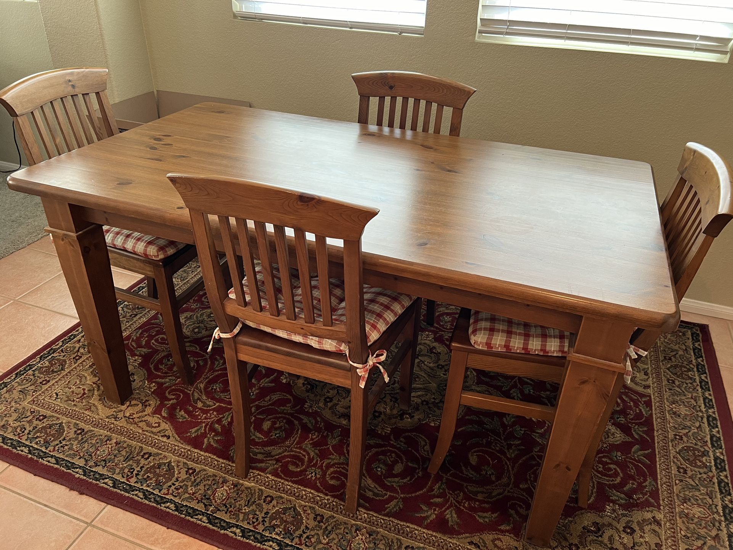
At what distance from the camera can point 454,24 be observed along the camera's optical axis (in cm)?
232

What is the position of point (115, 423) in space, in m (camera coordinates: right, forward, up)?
(-0.84, 1.79, -0.50)

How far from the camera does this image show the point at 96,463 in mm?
1646

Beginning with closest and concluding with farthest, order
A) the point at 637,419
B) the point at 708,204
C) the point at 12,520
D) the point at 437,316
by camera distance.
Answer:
the point at 708,204 < the point at 12,520 < the point at 637,419 < the point at 437,316

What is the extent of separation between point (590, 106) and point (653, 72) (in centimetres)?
26

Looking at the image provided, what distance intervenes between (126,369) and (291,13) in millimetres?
1850

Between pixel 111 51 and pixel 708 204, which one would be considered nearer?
pixel 708 204

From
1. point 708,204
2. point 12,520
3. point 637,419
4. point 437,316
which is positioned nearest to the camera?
point 708,204

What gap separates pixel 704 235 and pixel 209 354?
170cm

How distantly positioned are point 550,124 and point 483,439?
4.61ft

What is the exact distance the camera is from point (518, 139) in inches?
95.5

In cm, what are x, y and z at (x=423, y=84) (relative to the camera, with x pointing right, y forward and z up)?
(22, 202, 72)

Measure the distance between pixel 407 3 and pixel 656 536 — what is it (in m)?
2.26

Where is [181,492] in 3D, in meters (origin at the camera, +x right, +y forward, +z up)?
(-0.54, 1.56, -0.64)

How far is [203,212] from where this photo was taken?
1.15 meters

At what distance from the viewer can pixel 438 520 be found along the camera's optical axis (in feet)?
4.96

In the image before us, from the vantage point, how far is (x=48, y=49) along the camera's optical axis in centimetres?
303

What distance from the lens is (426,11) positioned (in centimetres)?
234

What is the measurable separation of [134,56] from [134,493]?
2.27 m

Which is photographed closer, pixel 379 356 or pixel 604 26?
pixel 379 356

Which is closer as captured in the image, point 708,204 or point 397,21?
point 708,204

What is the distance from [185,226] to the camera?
1.31 m

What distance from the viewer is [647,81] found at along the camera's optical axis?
2166mm
